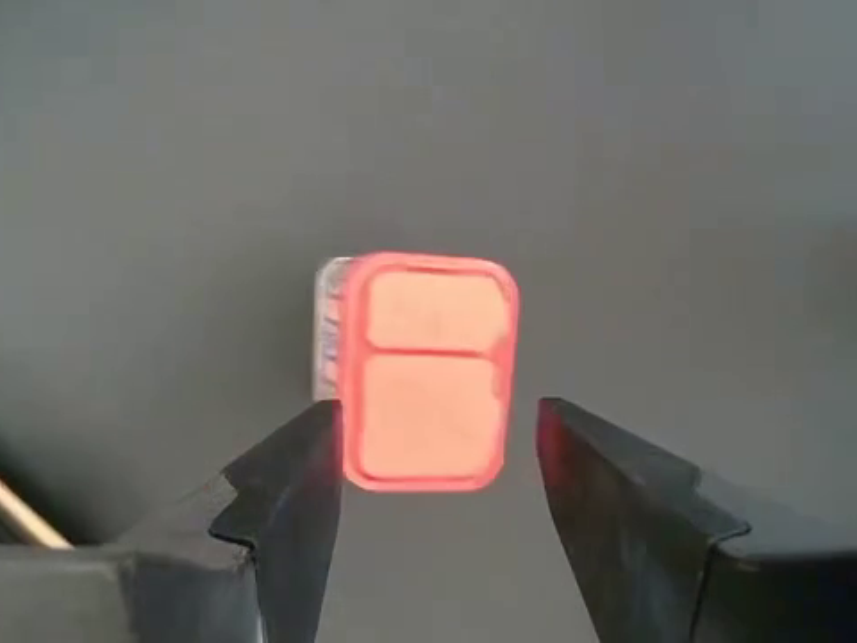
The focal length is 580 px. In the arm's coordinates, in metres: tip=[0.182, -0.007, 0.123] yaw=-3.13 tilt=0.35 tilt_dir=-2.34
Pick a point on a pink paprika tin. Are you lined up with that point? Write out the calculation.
Pink paprika tin: at (418, 372)
Where the gripper would land: (373, 381)
Gap right in the picture ≈ 0.013 m
Gap up in the picture ≈ 0.002 m
Picture right, in the arm's axes = (cos(yaw), sin(yaw)) = (cos(-3.13), sin(-3.13)) = (-1.000, -0.012)
Picture up, in the arm's axes = (-sin(yaw), cos(yaw)) = (0.012, -1.000)
Move = gap right * picture right + gap up * picture up = 0.013 * (-1.000, -0.012) + 0.002 * (0.012, -1.000) = (-0.013, -0.002) m
New position = tip + move = (0.182, -0.007) + (-0.013, -0.002) = (0.169, -0.009) m
Length of the move = sqrt((-0.013)^2 + (-0.002)^2) = 0.013 m
Lined up (within 0.02 m)? 0.013 < 0.02, so yes
